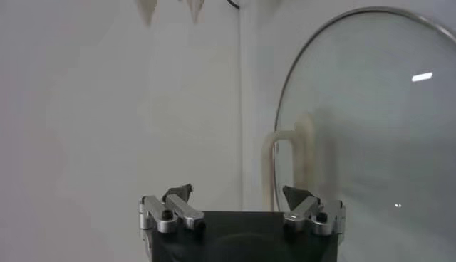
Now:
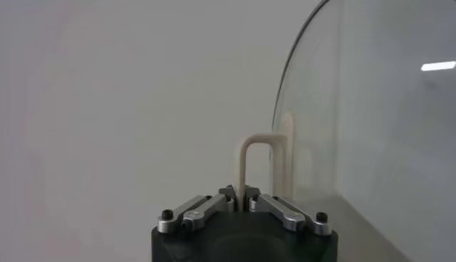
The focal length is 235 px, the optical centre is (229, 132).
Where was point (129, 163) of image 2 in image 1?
[13, 210]
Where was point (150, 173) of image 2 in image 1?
[41, 220]
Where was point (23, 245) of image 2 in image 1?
out of view
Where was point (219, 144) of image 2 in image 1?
[122, 185]
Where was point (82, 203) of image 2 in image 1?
out of view
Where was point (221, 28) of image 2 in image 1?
[125, 68]
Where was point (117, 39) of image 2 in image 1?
[6, 72]
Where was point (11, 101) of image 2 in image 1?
out of view
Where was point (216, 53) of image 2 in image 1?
[120, 92]
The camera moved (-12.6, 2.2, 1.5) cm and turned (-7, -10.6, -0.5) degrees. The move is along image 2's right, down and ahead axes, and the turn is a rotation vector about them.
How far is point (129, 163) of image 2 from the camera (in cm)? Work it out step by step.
In image 1: (13, 210)
Lens distortion: small
With the camera's turn undone = (13, 210) rotated by (7, 10.6, 0.5) degrees = (86, 170)
Disparity in x = 86 - 129 = -43 px
Pixels from centre = 86 - 229 = -143 px
Depth = (focal length * move right - pixels from centre * move ahead) / disparity = (235 * (-12.6) - (-143) * 1.5) / (-43) = (-2961 - (-214.5)) / (-43) = -2746.5 / (-43) = 63.9 cm
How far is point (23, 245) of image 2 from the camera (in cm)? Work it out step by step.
In image 1: out of view, so can't triangulate
Estimated depth ~ 67.9 cm
